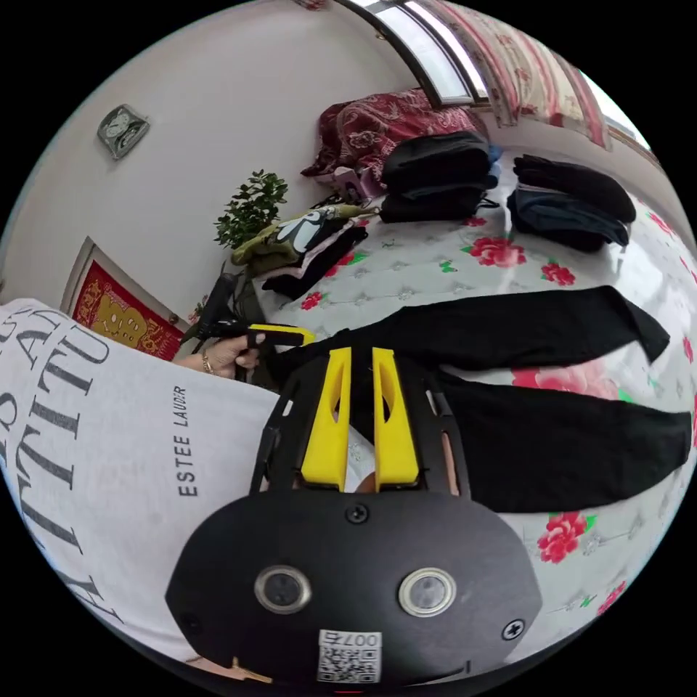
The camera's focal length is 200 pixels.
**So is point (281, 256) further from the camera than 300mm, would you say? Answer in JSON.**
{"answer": true}

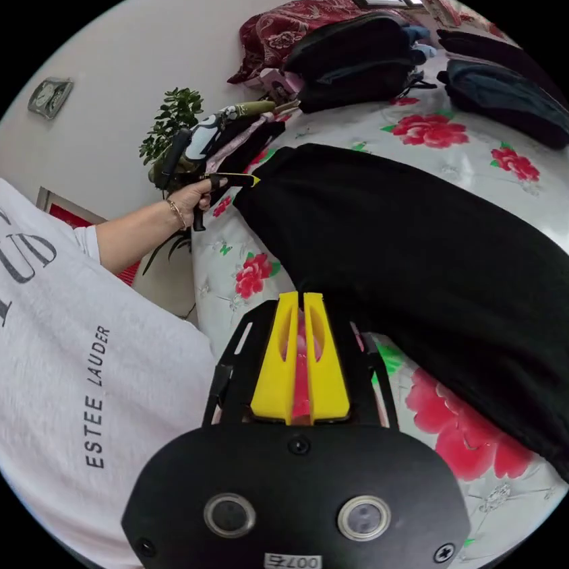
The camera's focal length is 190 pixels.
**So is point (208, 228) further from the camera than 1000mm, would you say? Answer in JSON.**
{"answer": false}

